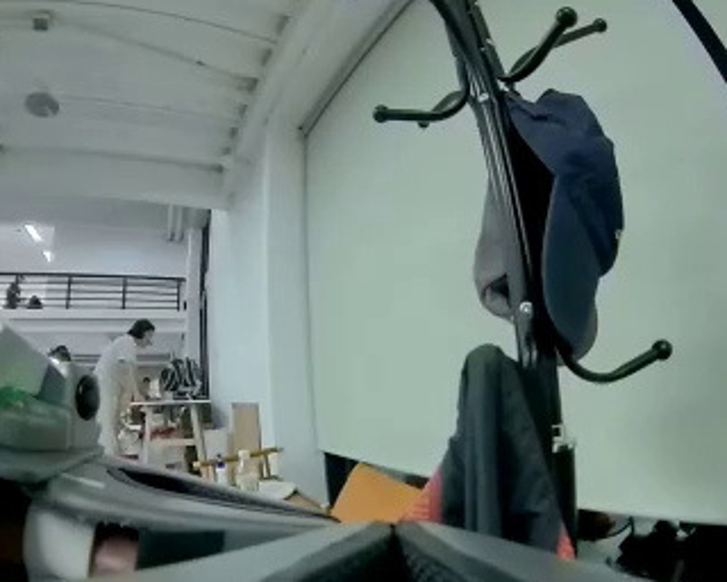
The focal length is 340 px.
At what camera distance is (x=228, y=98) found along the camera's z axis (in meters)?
2.173

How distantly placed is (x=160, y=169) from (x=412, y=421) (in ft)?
9.344

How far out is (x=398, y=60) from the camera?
4.254ft

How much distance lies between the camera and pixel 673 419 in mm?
417

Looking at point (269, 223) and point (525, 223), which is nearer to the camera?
point (525, 223)

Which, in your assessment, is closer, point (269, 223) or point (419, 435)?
point (419, 435)

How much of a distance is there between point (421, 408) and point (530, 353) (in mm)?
763

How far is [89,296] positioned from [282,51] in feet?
23.975

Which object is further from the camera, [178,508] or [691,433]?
[691,433]

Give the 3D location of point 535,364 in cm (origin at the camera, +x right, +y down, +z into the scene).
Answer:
(15.2, 6.2, 27.5)

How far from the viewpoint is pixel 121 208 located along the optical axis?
228.12 inches

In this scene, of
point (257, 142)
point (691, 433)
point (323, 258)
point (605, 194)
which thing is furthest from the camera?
point (257, 142)

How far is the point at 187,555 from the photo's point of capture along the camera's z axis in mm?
70

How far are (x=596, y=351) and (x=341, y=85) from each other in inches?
69.05

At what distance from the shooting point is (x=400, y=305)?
44.03 inches

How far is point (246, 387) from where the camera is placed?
2.019 metres

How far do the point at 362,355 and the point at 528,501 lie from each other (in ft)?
3.752

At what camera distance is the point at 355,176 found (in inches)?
58.27

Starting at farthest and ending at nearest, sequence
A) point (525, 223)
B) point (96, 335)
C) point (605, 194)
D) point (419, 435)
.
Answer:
1. point (96, 335)
2. point (419, 435)
3. point (525, 223)
4. point (605, 194)

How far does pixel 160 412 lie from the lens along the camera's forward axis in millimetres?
2729

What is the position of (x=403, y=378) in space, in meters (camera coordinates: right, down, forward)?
(0.126, 0.279, 1.066)

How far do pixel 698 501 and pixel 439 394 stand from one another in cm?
67.1

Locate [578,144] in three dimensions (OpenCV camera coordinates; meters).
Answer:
(0.170, -0.126, 0.244)
